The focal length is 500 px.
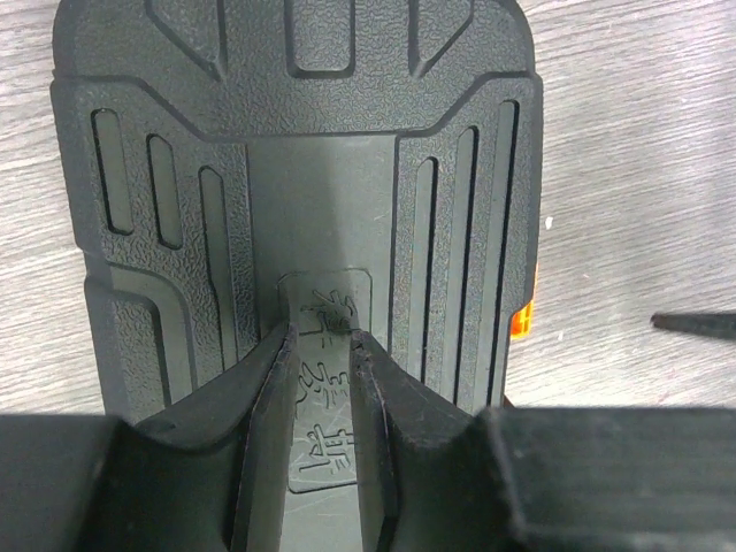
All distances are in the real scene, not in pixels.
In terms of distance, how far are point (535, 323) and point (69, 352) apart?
0.703 feet

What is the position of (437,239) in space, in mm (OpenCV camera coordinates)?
(20, -11, 150)

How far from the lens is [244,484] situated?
2.61 inches

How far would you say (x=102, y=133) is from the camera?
0.116 metres

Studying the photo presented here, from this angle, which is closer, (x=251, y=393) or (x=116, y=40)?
(x=251, y=393)

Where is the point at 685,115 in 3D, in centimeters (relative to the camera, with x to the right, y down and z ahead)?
(14.8, -7.5, 24.3)

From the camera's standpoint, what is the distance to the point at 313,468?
164 mm

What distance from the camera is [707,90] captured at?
9.53 inches

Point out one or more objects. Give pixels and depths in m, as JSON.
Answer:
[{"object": "illegible embossed label", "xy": [328, 301], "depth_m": 0.146}]

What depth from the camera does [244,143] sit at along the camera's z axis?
126 mm

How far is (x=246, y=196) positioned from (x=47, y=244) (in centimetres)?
10.2

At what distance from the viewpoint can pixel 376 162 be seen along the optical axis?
0.137 meters

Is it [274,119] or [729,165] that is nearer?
[274,119]

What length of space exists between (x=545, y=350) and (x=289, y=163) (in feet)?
0.608

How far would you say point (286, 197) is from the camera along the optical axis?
13.3 centimetres

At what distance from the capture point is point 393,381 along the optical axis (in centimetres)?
9.7

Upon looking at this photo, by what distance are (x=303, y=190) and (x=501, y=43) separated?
6.8cm
